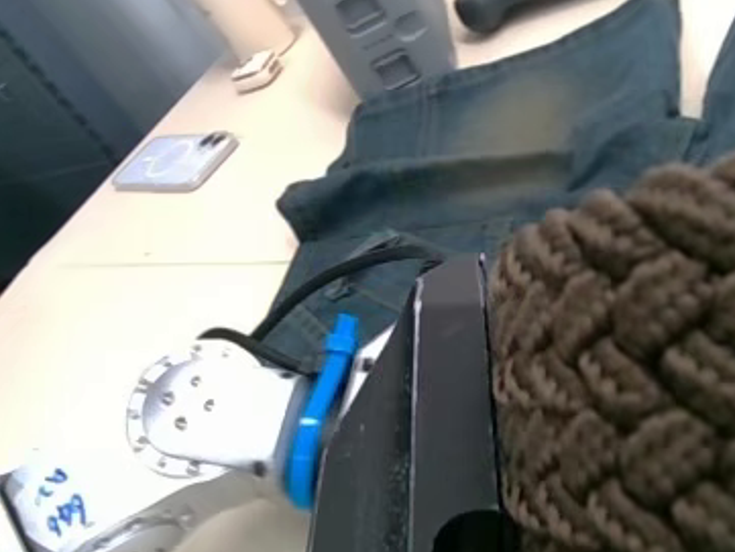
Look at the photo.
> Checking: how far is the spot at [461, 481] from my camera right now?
6.4 centimeters
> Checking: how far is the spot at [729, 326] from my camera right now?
6.1 centimeters
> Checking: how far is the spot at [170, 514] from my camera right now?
30.3 centimeters
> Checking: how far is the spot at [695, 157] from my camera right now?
39.7 centimeters
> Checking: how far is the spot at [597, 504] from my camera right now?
6.2 centimeters
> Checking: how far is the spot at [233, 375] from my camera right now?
31.1 centimeters
